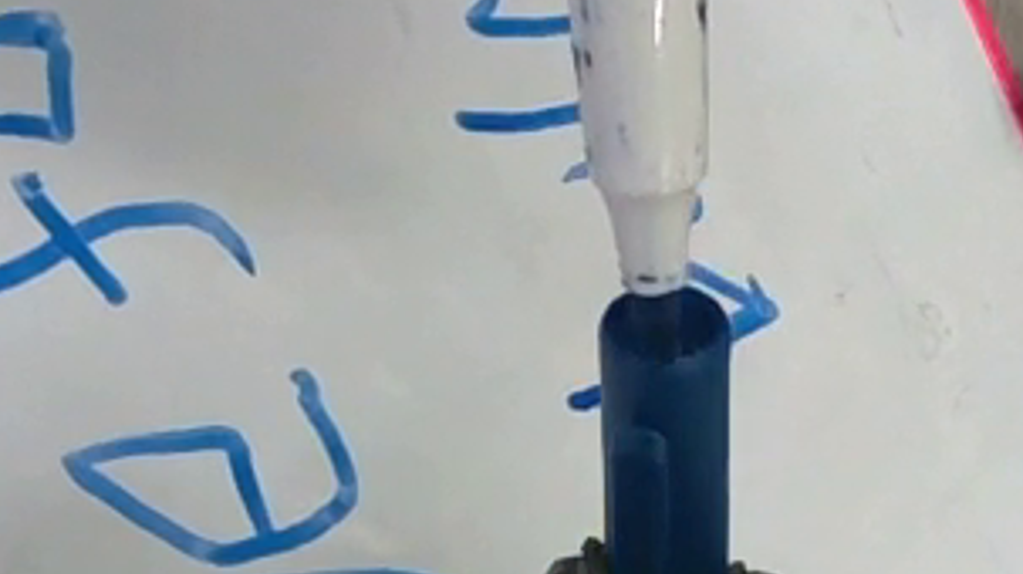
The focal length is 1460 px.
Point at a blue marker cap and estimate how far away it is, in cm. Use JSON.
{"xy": [666, 335], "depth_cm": 11.9}
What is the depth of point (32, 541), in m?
0.203
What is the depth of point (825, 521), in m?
0.305
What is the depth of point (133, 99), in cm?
22.1
